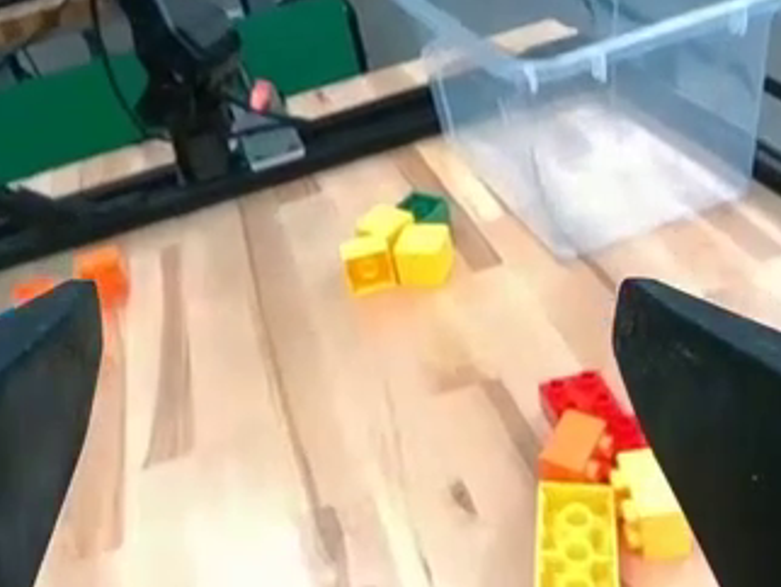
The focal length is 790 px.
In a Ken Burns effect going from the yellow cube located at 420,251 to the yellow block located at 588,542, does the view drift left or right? right
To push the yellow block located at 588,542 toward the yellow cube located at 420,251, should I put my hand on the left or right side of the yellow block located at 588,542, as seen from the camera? right
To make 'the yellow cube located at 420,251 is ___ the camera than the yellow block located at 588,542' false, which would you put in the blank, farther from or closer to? closer to
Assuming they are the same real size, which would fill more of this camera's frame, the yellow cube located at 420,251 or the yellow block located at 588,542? the yellow block
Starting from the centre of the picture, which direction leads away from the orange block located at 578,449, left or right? left
